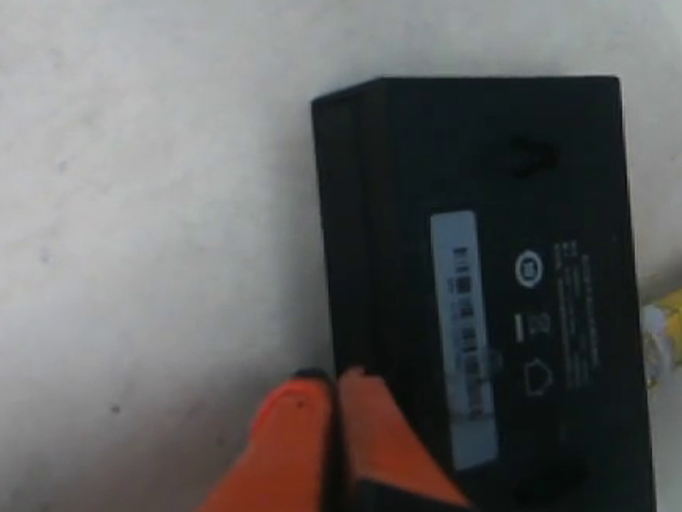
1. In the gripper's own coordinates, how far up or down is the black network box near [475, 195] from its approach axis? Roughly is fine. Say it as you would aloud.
up: three centimetres
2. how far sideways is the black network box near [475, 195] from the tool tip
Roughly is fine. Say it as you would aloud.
right: two centimetres
